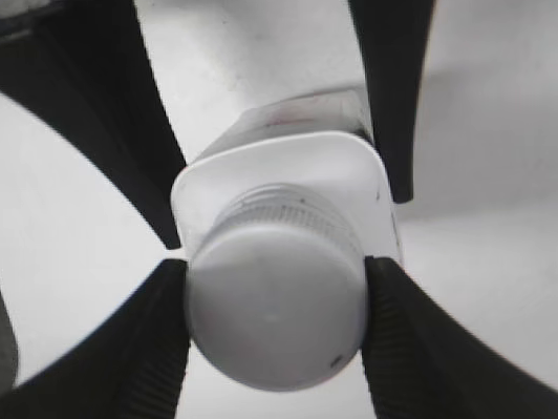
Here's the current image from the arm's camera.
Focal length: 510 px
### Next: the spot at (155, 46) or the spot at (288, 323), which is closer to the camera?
spot at (288, 323)

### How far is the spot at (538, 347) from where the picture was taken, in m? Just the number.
0.223

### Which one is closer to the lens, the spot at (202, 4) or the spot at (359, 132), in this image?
spot at (359, 132)

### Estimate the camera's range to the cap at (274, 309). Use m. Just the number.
0.101

